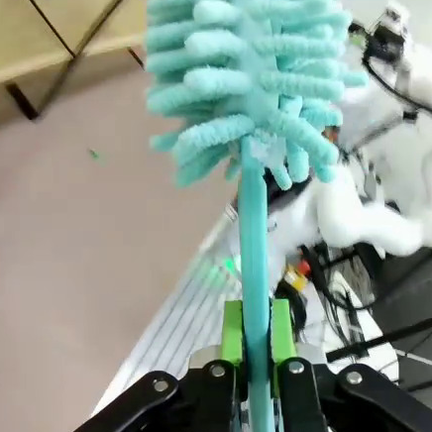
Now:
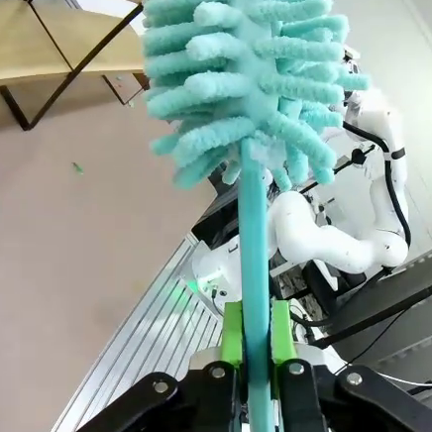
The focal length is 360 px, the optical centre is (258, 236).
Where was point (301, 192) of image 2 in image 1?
[351, 152]
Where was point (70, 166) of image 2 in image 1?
[86, 154]
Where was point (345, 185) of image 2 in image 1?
[396, 140]
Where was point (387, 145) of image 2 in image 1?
out of view
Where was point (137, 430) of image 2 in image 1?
on the gripper
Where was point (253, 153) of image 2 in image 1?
moved
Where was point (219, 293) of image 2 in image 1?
hidden
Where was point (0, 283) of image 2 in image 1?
[9, 299]
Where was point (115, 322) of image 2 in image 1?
[136, 325]
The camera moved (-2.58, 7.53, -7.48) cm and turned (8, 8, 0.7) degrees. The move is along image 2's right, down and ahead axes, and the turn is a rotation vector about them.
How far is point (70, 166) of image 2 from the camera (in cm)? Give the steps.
Match in image 1: (86, 154)
Lens distortion: too large to triangulate
Depth by eye ≈ 64.8 cm
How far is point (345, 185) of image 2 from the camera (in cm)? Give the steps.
Match in image 1: (396, 140)
Lens distortion: too large to triangulate
Depth by eye ≈ 332.3 cm
